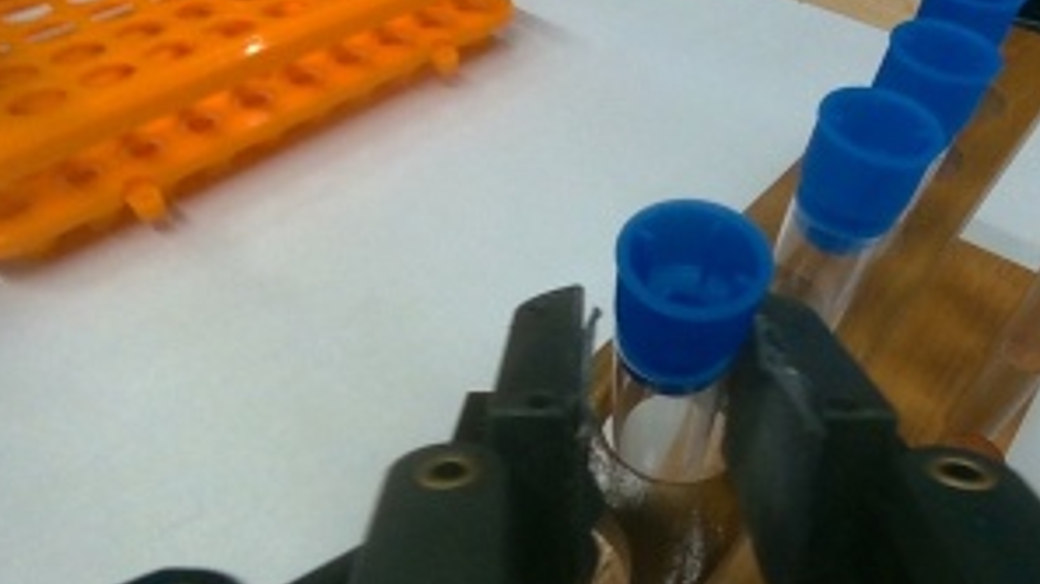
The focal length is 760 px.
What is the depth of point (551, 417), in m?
0.073
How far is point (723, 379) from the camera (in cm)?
8.5
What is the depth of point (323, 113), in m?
0.322
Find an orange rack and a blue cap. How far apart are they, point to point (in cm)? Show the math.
Orange rack: at (145, 57), depth ≈ 26.1 cm
Blue cap: at (691, 246), depth ≈ 8.0 cm
Offset across the image ≈ 18.2 cm
Depth offset = 26.1 - 8.0 = 18.1 cm
Total distance = √(offset across the image² + depth offset²) = √(18.2² + 18.1²) = 25.7 cm
